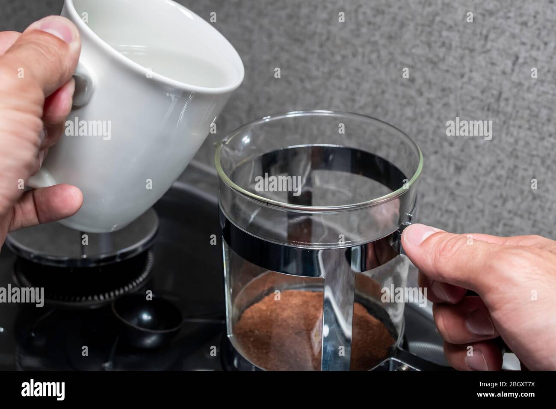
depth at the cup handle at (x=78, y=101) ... 402 millimeters.
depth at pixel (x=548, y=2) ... 449 millimeters.
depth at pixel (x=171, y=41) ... 450 millimeters.
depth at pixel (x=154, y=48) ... 451 millimeters.
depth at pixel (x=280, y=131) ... 493 millimeters.
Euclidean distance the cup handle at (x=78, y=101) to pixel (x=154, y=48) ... 66 millimeters.
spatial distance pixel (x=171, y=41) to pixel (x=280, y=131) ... 84 millimeters.
